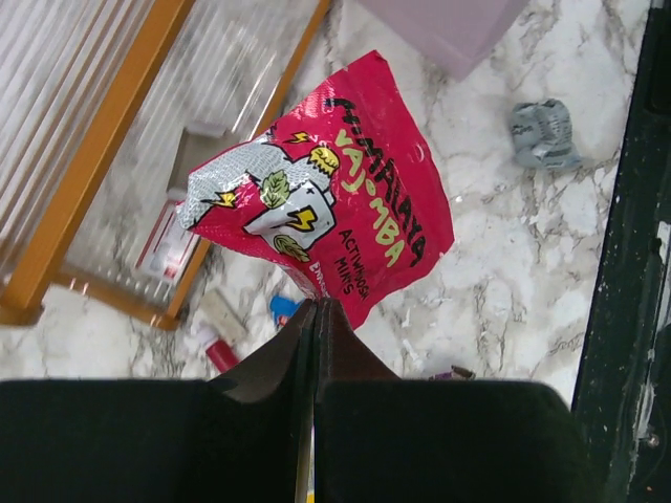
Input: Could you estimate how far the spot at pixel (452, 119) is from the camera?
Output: 412 mm
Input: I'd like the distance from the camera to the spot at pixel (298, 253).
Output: 134 mm
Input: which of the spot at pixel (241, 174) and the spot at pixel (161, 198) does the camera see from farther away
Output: the spot at pixel (161, 198)
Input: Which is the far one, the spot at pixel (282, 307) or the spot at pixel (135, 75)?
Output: the spot at pixel (282, 307)
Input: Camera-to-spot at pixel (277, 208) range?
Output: 127 mm
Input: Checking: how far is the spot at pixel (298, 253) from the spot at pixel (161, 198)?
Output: 318 mm
